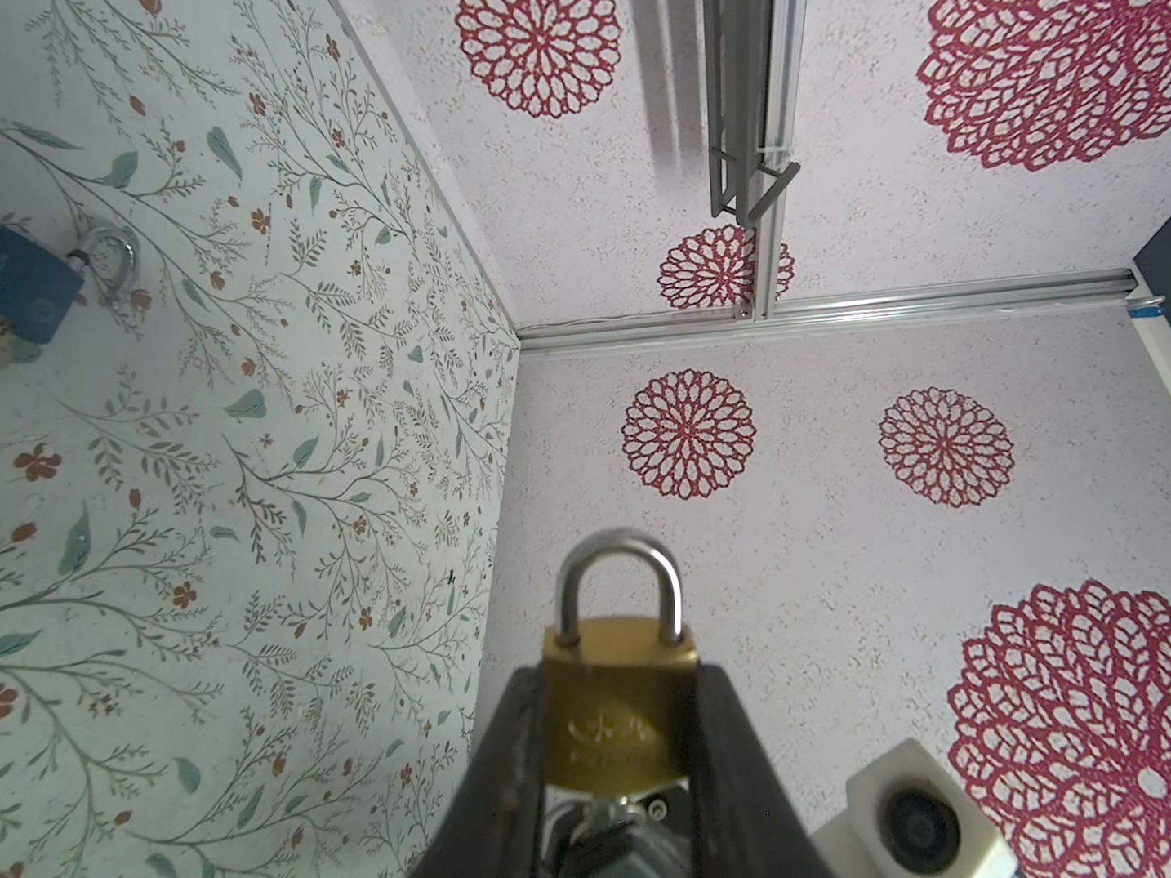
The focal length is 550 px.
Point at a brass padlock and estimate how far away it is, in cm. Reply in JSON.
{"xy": [617, 661], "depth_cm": 7.8}
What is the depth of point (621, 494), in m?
0.828
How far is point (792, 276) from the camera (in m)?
0.829
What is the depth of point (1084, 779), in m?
0.576
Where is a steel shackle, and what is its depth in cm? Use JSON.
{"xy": [612, 545], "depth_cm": 9.9}
